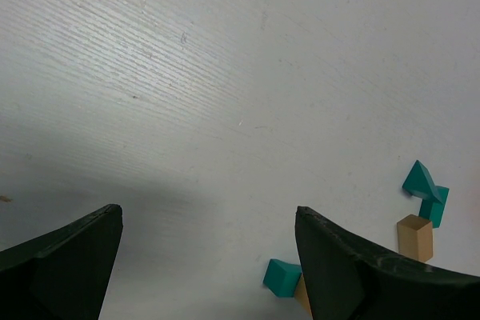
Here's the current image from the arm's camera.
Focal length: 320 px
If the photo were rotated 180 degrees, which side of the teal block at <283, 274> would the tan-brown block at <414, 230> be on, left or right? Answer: left
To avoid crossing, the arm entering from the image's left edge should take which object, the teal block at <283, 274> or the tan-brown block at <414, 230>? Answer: the teal block
